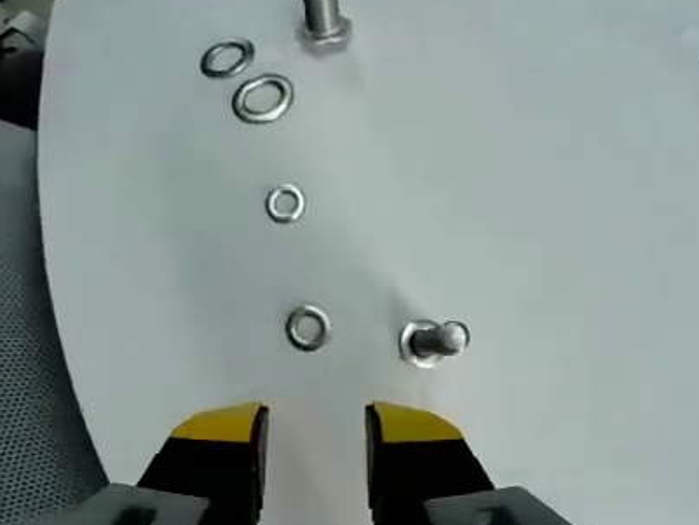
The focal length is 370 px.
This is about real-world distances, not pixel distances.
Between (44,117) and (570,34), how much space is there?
41.9cm

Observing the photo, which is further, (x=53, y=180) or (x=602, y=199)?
(x=53, y=180)

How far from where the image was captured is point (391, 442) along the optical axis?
0.289ft

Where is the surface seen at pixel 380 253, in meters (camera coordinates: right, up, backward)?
(0.014, 0.004, -0.164)

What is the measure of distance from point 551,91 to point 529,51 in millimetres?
35

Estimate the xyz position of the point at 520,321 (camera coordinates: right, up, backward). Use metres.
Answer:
(0.078, -0.027, -0.153)

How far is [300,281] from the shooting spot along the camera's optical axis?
0.534ft

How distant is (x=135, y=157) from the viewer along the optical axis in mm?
186

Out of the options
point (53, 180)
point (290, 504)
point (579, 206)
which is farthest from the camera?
point (53, 180)

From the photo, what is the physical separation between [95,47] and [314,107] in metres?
0.225

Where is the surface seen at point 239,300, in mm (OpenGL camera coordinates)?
(-50, -18, -162)

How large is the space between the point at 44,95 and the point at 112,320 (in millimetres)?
231

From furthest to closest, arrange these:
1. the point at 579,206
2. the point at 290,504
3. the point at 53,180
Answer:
the point at 53,180 > the point at 579,206 > the point at 290,504

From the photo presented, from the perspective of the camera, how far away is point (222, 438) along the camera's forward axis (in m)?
0.082

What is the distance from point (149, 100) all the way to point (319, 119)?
11.9cm

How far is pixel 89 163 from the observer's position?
0.188 m

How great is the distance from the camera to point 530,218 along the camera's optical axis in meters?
0.165

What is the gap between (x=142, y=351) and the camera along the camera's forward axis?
0.157 m

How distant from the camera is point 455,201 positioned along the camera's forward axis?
16.9 cm

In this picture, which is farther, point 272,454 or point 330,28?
point 330,28

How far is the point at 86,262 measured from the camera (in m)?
0.171

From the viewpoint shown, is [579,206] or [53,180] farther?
[53,180]

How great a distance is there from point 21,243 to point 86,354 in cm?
10.7
